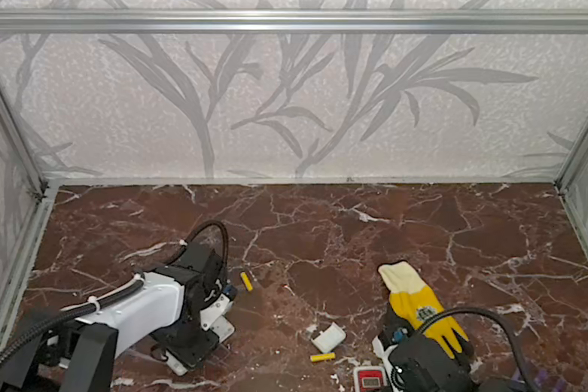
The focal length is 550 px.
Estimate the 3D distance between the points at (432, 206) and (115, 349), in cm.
85.9
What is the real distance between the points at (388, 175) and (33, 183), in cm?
80.9
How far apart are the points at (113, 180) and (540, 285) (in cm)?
94.3
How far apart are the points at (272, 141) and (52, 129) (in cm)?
47.0
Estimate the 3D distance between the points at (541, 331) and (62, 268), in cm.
92.1
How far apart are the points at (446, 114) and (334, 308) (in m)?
0.476
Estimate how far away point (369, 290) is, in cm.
106.9
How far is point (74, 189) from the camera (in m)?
1.253
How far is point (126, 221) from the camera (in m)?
1.181
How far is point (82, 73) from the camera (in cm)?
107.5
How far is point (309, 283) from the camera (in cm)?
108.6
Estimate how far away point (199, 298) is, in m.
0.748
